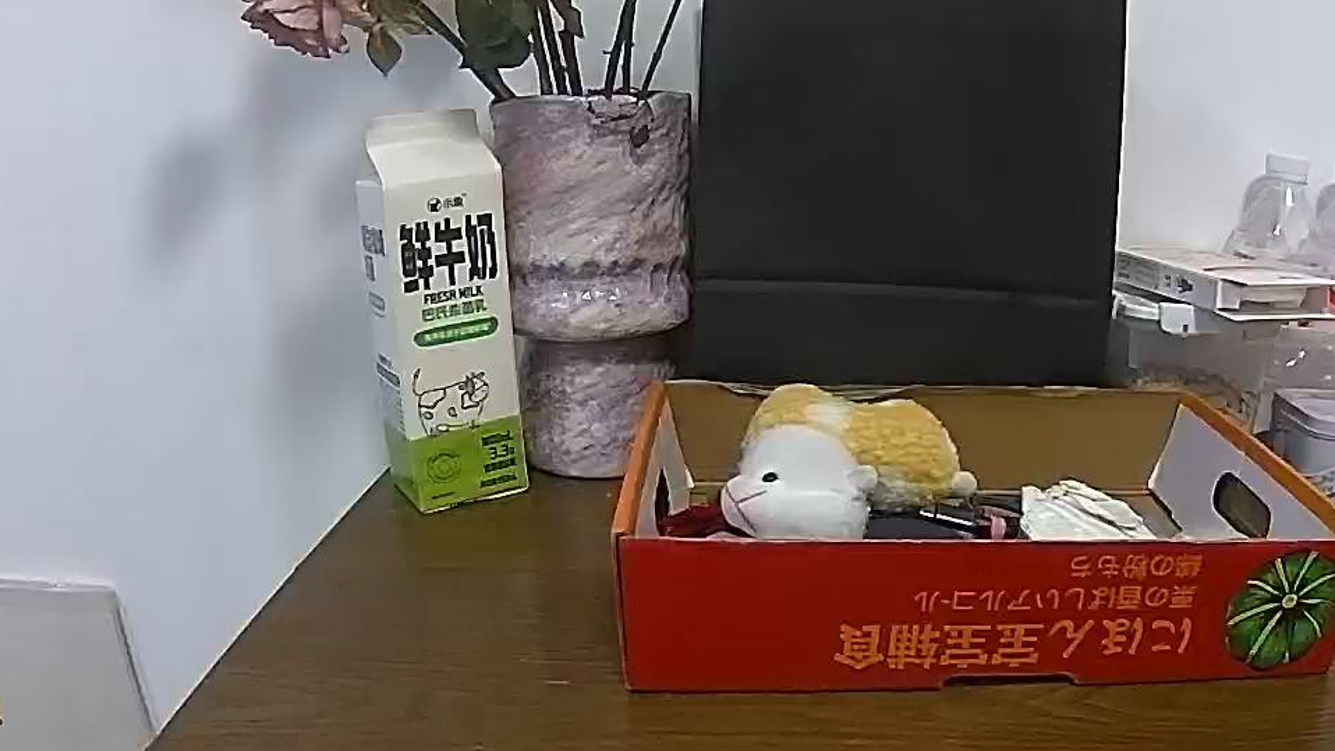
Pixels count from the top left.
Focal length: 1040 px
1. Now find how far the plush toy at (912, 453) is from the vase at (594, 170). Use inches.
My estimate is 9.9 inches.
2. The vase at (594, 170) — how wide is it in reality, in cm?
10.4 centimetres, roughly.
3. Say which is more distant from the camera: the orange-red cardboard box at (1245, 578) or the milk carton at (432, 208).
The milk carton.
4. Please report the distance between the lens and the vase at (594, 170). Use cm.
Roughly 56.5 centimetres from the viewpoint.
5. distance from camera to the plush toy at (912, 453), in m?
Looks like 0.485 metres.
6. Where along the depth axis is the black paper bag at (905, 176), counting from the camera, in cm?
The black paper bag at (905, 176) sits about 58.3 centimetres away.
